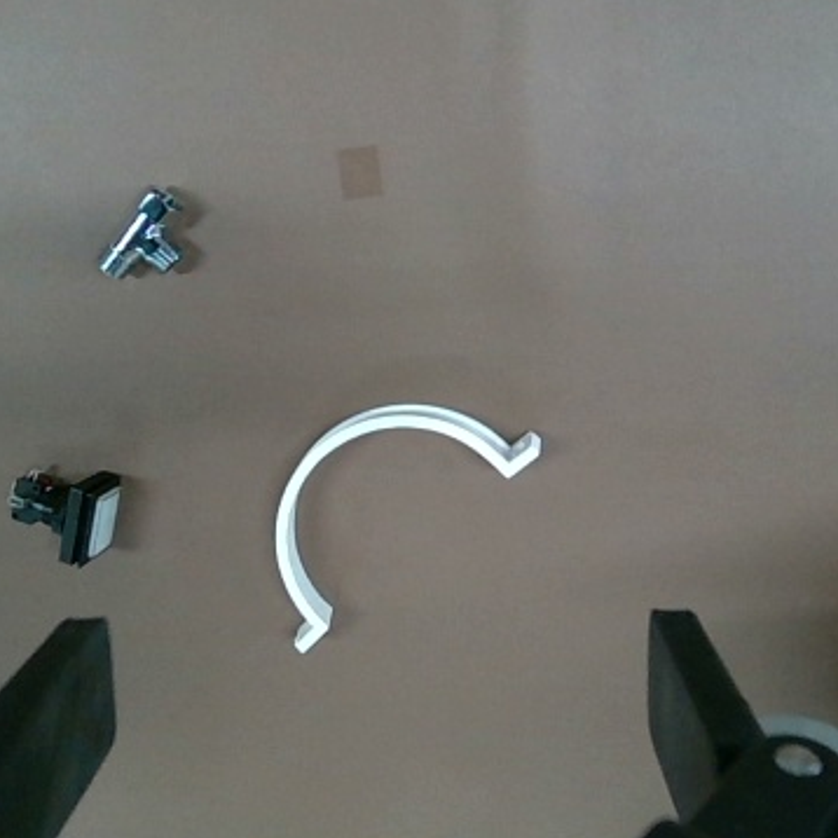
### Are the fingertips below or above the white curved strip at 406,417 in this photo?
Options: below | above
below

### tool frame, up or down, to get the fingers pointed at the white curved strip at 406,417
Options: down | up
down

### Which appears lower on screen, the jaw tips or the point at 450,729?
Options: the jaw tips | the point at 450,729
the point at 450,729

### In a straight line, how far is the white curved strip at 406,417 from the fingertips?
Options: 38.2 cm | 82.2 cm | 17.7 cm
38.2 cm

